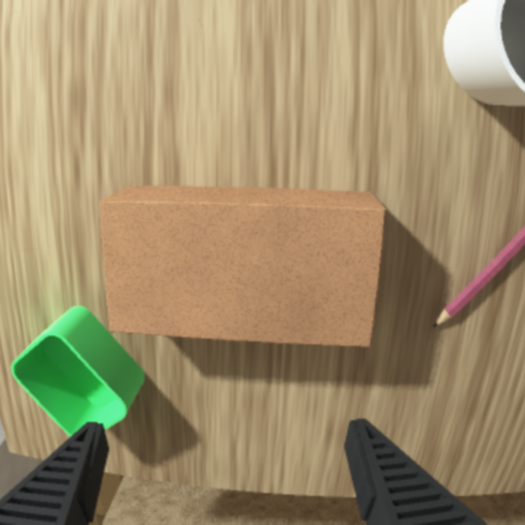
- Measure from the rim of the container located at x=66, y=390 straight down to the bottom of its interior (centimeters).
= 4.2
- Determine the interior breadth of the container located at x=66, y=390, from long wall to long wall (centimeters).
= 5.5
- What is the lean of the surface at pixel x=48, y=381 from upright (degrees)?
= 0
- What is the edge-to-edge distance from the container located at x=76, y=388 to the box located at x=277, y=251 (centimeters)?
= 3.4
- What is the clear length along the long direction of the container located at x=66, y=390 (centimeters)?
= 7.3
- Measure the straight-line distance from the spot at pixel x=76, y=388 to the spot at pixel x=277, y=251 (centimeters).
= 20.5
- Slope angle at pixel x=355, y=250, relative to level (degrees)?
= 0
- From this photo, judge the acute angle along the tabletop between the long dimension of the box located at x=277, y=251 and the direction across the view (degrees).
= 1
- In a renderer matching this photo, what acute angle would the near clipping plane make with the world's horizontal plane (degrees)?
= 18
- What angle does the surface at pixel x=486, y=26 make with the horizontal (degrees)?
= 90
